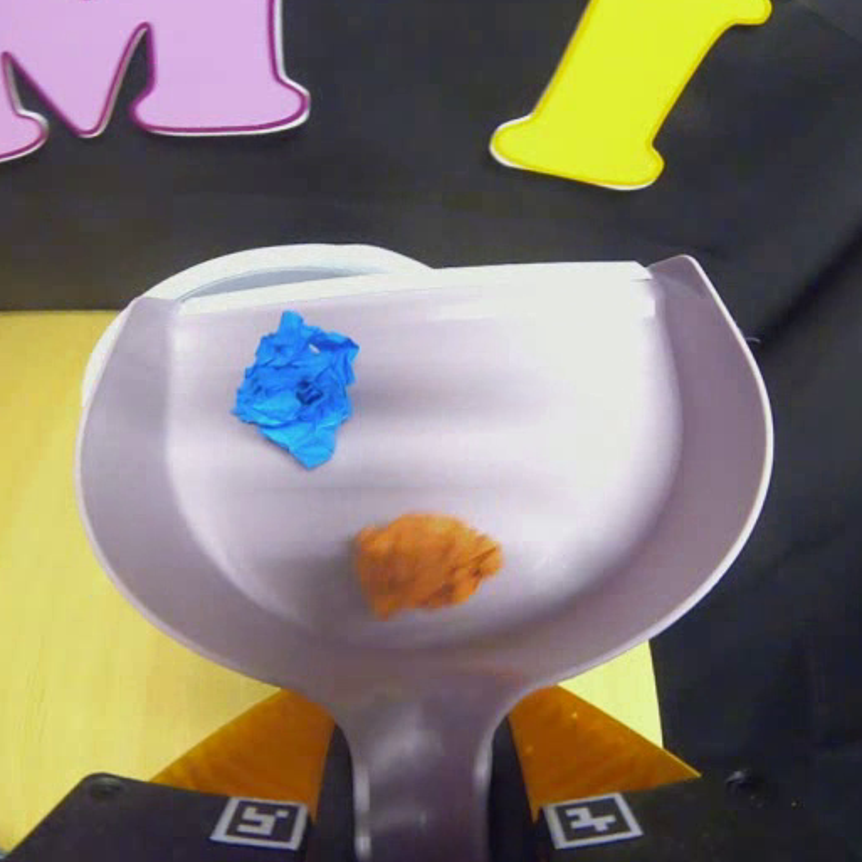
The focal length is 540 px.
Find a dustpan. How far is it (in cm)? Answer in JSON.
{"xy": [615, 489], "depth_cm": 15.9}
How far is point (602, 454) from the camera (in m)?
0.16
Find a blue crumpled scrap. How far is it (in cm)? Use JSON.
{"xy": [298, 387], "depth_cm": 17.4}
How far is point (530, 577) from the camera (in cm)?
15.2
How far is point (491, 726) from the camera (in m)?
0.10
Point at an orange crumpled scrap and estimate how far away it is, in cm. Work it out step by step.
Position in the image: (427, 563)
Opposite edges: (355, 574), (499, 547)
Apparent span = √((499 − 355)² + (574 − 547)²) = 147 px
True span ≈ 4.4 cm
Distance from the camera = focal length × true span ÷ apparent span = 540 × 4.4 ÷ 147 = 16.2 cm
